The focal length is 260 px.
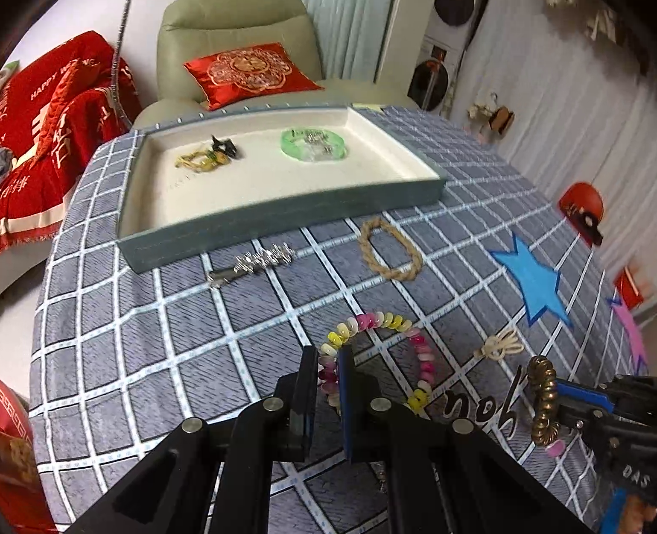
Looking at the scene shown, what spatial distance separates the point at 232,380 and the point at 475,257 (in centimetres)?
22.3

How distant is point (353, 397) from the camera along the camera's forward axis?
8.2cm

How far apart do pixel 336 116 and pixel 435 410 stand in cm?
38.3

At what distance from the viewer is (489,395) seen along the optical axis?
137 millimetres

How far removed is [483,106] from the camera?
162.2cm

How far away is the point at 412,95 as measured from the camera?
1.50 m

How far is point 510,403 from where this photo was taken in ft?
0.44

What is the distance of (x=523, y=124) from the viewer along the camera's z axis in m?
1.50

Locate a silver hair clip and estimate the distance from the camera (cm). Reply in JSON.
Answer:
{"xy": [257, 263], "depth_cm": 17.5}

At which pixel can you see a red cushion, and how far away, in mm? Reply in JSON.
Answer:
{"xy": [248, 71], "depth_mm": 706}

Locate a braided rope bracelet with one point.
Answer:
[390,249]

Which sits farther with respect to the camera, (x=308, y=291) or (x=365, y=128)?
(x=365, y=128)

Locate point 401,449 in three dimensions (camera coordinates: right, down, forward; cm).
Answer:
(2.0, 4.9, 5.7)

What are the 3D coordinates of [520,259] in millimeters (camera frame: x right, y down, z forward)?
(211, -12, 234)

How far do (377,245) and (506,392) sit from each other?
15.1cm

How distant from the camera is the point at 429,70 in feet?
4.27

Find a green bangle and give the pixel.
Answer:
(313,142)

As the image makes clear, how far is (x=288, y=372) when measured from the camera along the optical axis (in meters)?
0.14

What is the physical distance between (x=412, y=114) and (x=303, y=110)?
316 mm

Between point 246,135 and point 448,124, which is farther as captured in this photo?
point 448,124

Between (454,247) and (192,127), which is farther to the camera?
(192,127)

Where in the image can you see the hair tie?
(543, 403)

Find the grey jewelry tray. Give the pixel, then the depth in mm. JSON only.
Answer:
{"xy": [283, 206], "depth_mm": 179}
